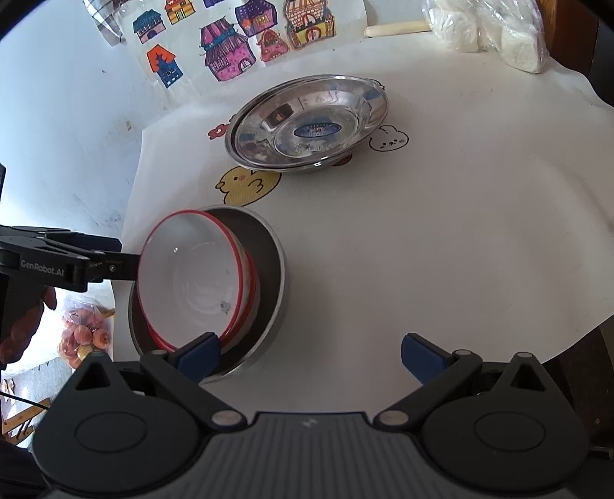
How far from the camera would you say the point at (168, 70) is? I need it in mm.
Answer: Around 338 millimeters.
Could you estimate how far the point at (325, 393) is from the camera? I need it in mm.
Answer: The point at (325, 393) sits about 173 millimeters away.
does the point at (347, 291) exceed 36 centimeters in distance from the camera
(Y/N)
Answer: N.
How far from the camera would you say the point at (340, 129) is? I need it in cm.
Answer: Approximately 26 centimeters.
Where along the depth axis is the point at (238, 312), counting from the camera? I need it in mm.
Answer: The camera is 141 millimeters from the point at (238, 312).
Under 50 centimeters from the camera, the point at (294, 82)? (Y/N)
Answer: Y.
